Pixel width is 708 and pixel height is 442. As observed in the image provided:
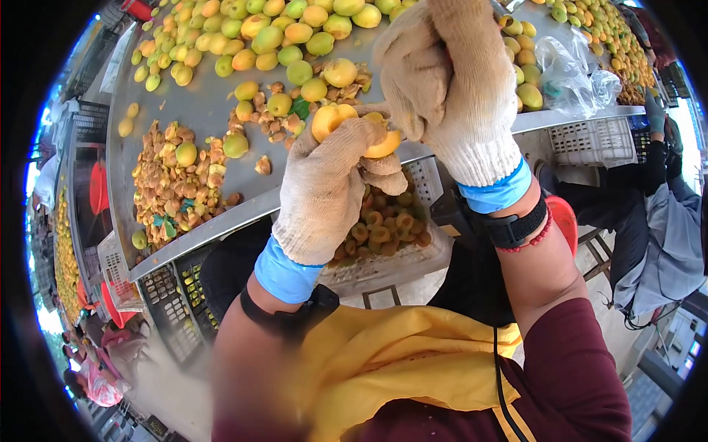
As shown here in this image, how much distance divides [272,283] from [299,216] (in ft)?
0.237

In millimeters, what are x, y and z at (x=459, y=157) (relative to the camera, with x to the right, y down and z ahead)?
(56, -45, 138)

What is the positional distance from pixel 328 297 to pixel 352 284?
0.759 ft

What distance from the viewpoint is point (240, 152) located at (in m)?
0.284

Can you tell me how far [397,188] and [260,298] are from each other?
6.59 inches

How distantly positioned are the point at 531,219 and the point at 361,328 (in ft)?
0.957

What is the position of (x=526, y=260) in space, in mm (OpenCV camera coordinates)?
(141, 32, 175)

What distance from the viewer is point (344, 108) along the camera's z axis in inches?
6.45

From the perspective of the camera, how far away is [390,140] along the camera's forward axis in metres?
0.181

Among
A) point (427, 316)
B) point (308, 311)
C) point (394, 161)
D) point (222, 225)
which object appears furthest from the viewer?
point (427, 316)

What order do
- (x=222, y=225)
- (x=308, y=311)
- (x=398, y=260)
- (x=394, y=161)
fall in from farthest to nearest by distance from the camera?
(x=398, y=260) > (x=222, y=225) > (x=308, y=311) > (x=394, y=161)

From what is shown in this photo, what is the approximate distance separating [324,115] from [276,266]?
131 millimetres

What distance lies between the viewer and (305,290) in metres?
0.207

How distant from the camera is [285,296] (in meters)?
0.192

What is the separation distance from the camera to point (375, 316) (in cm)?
36.7

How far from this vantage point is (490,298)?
27.5cm

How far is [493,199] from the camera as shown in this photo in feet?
0.498

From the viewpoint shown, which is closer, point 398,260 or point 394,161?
point 394,161

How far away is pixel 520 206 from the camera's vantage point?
14.6cm

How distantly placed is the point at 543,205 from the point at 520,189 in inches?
1.76

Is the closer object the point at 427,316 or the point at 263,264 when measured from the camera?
the point at 263,264

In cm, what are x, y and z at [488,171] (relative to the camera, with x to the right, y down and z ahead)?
(7.7, -3.7, 13.7)
